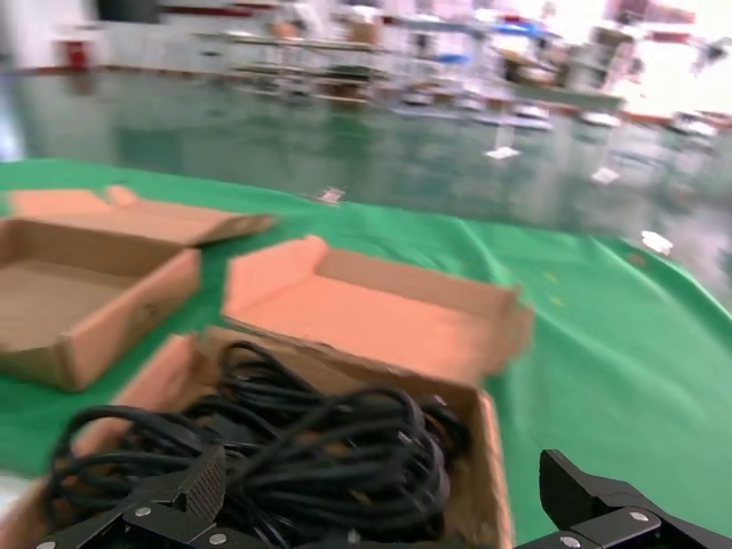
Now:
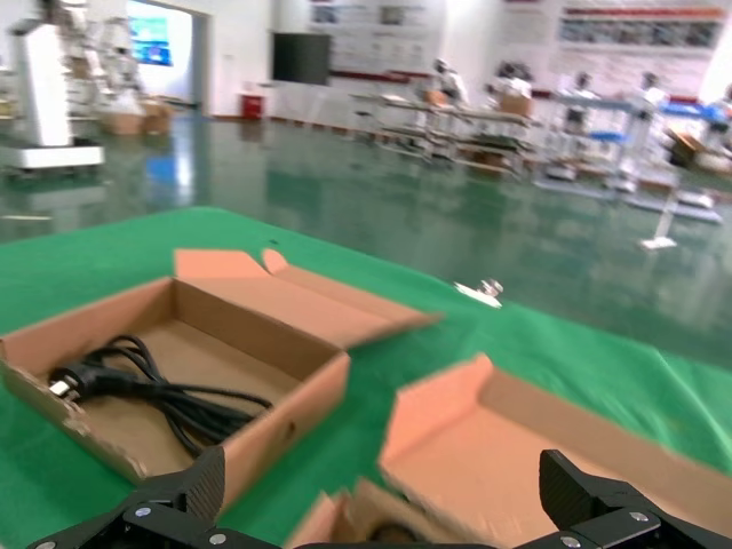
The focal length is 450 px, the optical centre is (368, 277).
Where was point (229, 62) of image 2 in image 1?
[36, 2]
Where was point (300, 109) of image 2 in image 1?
[138, 53]
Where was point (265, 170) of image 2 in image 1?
[110, 129]
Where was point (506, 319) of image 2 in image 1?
[341, 214]
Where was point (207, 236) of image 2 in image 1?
[44, 185]
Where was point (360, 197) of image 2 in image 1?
[222, 144]
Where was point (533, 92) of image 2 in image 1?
[380, 18]
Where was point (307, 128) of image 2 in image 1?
[149, 75]
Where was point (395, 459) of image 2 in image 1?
[238, 310]
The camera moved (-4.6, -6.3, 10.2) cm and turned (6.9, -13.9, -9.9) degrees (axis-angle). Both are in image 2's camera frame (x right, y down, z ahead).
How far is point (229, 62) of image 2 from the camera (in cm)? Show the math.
Match in image 1: (36, 2)
Lens distortion: small
Corrected for the turn = (36, 2) rotated by (-6.9, 13.9, 9.9) degrees = (232, 63)
Parallax in x = 232 - 229 = 3 px, too small to triangulate
Depth by eye ≈ 678.4 cm
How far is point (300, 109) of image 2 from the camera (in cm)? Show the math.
Match in image 1: (138, 53)
Lens distortion: small
Corrected for the turn = (138, 53) rotated by (-6.9, 13.9, 9.9) degrees = (301, 108)
Parallax in x = 301 - 300 = 1 px, too small to triangulate
Depth by eye ≈ 676.7 cm
